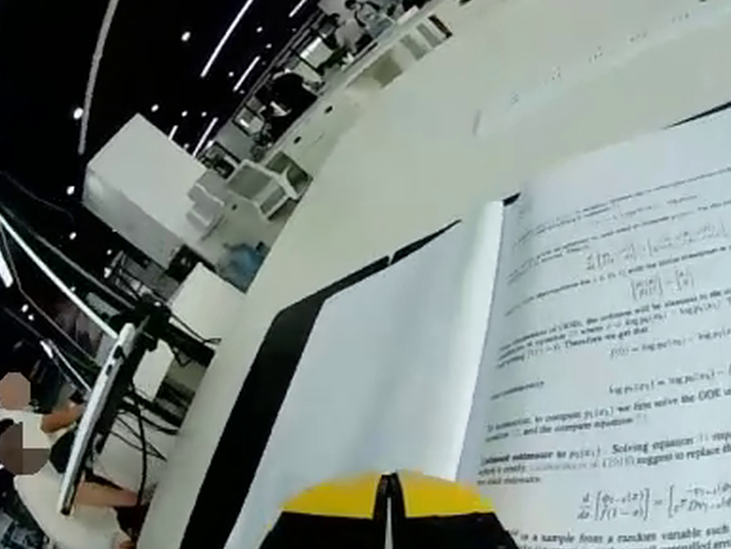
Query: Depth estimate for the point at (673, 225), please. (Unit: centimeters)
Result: The point at (673, 225) appears at a camera distance of 11.6 cm.
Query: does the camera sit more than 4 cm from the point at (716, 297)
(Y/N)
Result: Y
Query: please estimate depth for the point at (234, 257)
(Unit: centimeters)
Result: The point at (234, 257) lies at roughly 384.0 cm from the camera.
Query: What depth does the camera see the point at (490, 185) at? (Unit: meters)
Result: From where the picture was taken, the point at (490, 185) is about 0.259 m away.
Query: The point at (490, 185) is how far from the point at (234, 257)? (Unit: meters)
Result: The Euclidean distance from the point at (234, 257) to the point at (490, 185) measures 3.841 m.
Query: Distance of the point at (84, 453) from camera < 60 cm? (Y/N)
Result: Y
